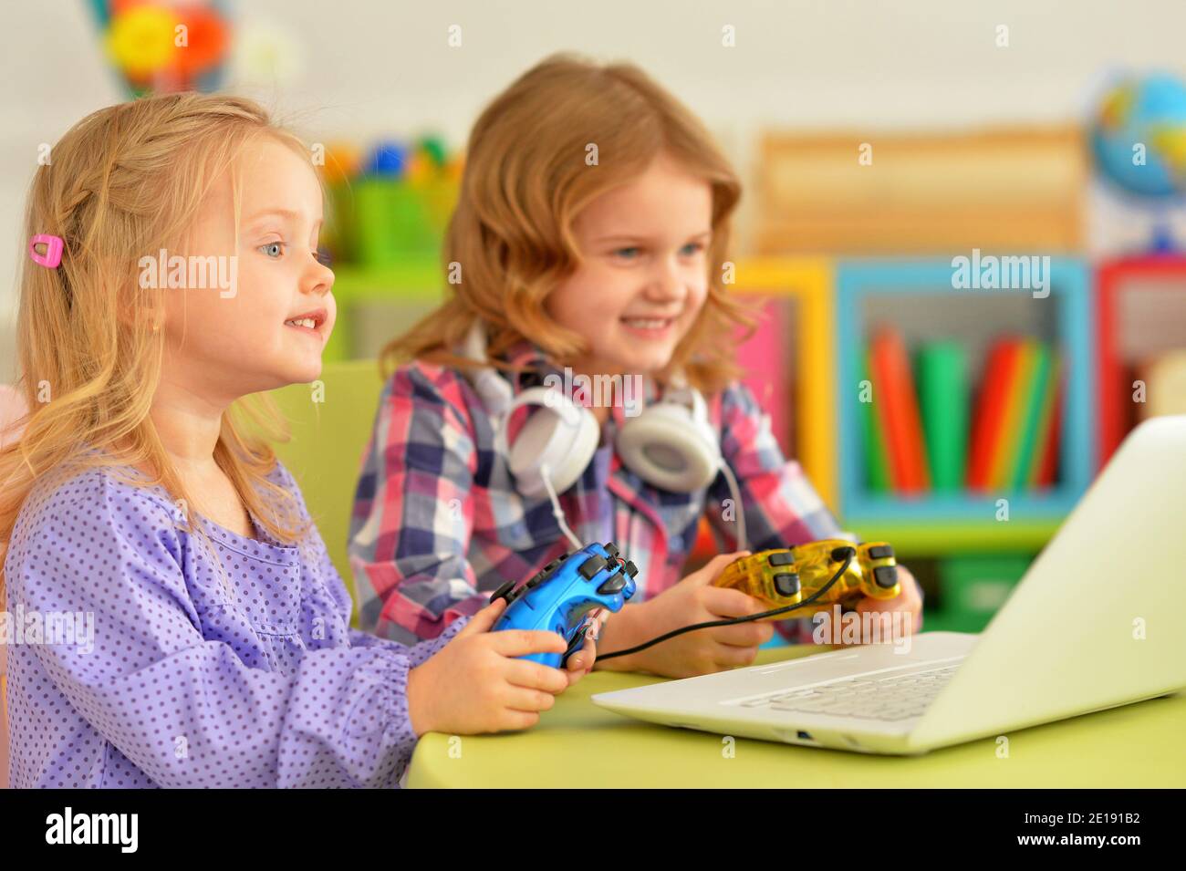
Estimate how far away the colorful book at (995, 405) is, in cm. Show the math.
Opposite edges: (1012, 337), (974, 491)
Physical size ~ 30.8 cm
Apparent size = sqrt((1012 - 974)**2 + (491 - 337)**2) = 159 px
Focal length ~ 1370 px
Distance from the camera = focal length * physical size / apparent size = 1370 * 30.8 / 159 = 265.4 cm
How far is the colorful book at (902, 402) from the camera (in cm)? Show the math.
Opposite edges: (884, 327), (911, 496)
Physical size ~ 32.8 cm
Apparent size = sqrt((911 - 884)**2 + (496 - 327)**2) = 171 px
Distance from the camera = focal length * physical size / apparent size = 1370 * 32.8 / 171 = 262.8 cm
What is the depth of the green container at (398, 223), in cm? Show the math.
Opposite edges: (348, 220), (446, 220)
Physical size ~ 18.5 cm
Apparent size = 446 - 348 = 98 px
Distance from the camera = focal length * physical size / apparent size = 1370 * 18.5 / 98 = 258.6 cm
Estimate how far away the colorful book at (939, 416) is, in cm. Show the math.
Opposite edges: (939, 339), (949, 494)
Physical size ~ 29.6 cm
Apparent size = sqrt((949 - 939)**2 + (494 - 339)**2) = 155 px
Distance from the camera = focal length * physical size / apparent size = 1370 * 29.6 / 155 = 261.6 cm
